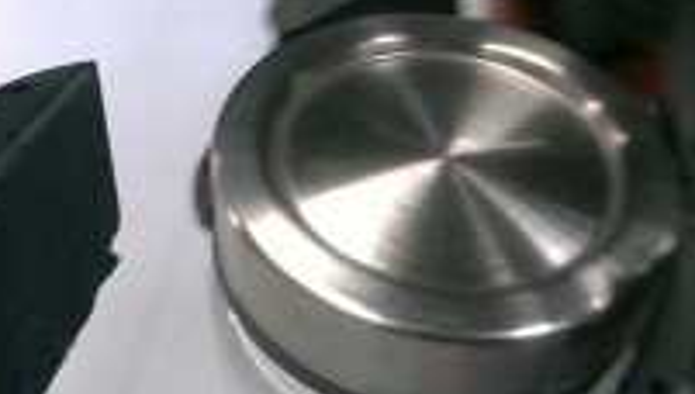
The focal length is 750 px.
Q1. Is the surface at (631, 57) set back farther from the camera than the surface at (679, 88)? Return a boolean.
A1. True

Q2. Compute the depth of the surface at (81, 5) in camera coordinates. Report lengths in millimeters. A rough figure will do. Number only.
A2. 411

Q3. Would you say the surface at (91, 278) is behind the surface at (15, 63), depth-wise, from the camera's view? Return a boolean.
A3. False

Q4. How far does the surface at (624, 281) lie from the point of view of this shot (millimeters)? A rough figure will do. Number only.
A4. 105

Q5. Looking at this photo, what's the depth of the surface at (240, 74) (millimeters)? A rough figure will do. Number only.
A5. 378

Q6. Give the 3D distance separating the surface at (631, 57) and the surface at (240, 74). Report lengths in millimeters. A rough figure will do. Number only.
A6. 236

